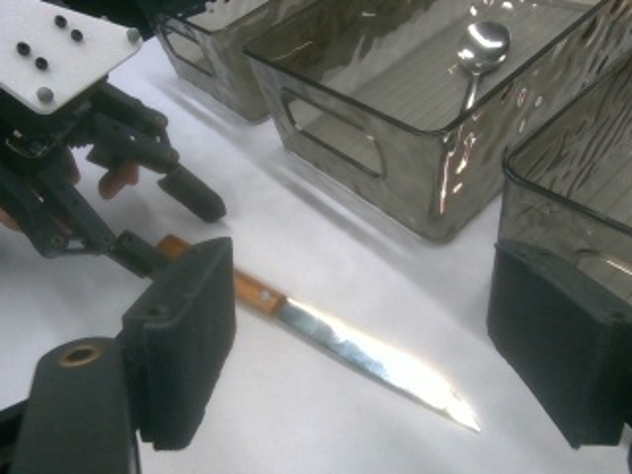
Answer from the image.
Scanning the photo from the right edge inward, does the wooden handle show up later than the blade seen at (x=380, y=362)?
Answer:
Yes
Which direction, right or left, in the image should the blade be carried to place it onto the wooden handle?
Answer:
Left
